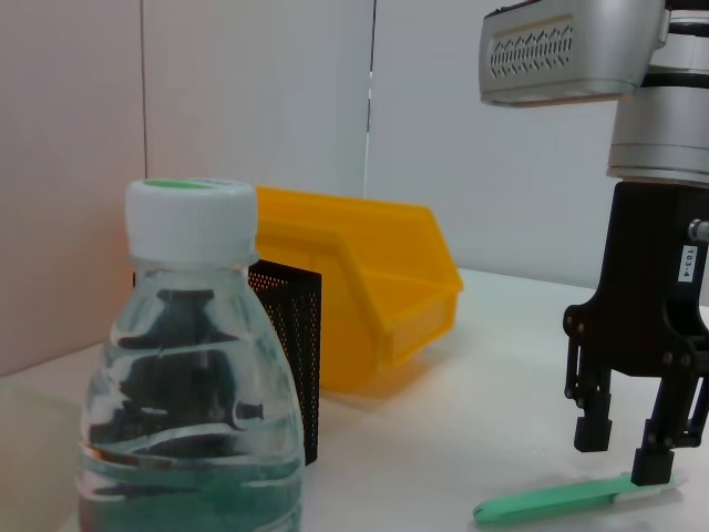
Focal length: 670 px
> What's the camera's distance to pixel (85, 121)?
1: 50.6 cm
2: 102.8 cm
1
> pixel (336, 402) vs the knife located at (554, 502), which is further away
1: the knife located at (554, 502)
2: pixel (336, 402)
2
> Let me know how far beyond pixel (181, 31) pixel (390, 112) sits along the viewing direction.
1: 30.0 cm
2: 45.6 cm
1
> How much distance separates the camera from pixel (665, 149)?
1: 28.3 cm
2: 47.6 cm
1
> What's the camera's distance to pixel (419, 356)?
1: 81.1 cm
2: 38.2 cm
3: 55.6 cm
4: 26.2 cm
3
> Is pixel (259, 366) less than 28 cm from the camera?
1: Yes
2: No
1
